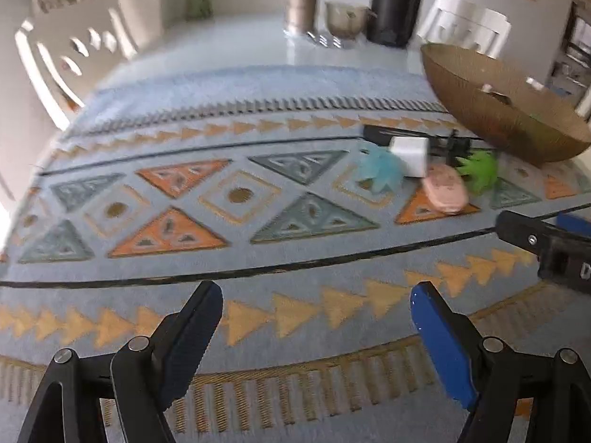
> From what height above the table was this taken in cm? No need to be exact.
Roughly 15 cm.
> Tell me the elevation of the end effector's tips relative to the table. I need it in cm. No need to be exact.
Roughly 3 cm.
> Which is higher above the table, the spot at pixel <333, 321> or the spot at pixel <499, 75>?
The spot at pixel <499, 75>.
